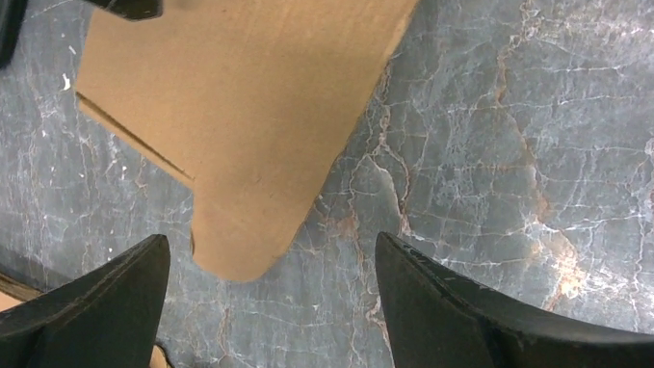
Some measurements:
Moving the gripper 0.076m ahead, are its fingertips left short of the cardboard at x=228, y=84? no
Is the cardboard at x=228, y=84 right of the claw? no
